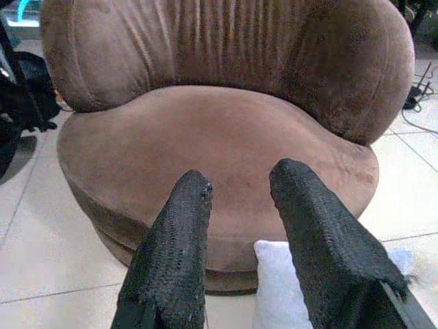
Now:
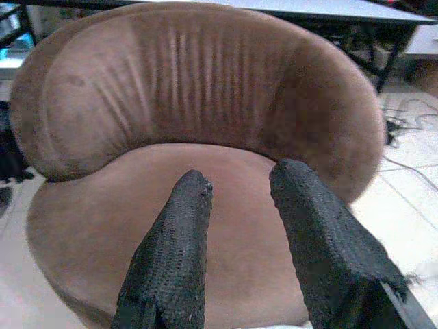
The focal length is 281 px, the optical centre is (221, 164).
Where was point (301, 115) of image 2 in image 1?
[326, 51]
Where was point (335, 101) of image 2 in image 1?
[363, 32]
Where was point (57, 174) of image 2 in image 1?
[85, 103]
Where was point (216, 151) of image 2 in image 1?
[238, 92]
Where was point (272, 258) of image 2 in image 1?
hidden
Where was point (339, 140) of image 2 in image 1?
[365, 73]
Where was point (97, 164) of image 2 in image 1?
[122, 98]
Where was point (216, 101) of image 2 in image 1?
[239, 40]
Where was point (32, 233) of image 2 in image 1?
[63, 154]
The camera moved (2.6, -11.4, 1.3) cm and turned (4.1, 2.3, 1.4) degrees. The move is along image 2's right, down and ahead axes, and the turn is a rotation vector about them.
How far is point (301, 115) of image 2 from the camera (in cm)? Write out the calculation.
In image 1: (326, 51)
Lens distortion: small
Without the rotation = (326, 51) rotated by (-4.1, -2.3, -1.4) degrees = (308, 73)
Disparity in y = 73 − 115 = -42 px
Pixels from centre = 73 − 164 = -91 px
Depth = (focal length × move down − pixels from centre × move ahead) / disparity = (281 × (-11.4) − (-91) × 1.3) / (-42) = (-3203.4 − (-118.3)) / (-42) = -3085.1 / (-42) = 73.5 cm
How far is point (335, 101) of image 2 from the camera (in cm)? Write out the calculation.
In image 1: (363, 32)
Lens distortion: small
Without the rotation = (363, 32) rotated by (-4.1, -2.3, -1.4) degrees = (342, 55)
Disparity in y = 55 − 101 = -46 px
Pixels from centre = 55 − 164 = -109 px
Depth = (focal length × move down − pixels from centre × move ahead) / disparity = (281 × (-11.4) − (-109) × 1.3) / (-46) = (-3203.4 − (-141.7)) / (-46) = -3061.7 / (-46) = 66.6 cm
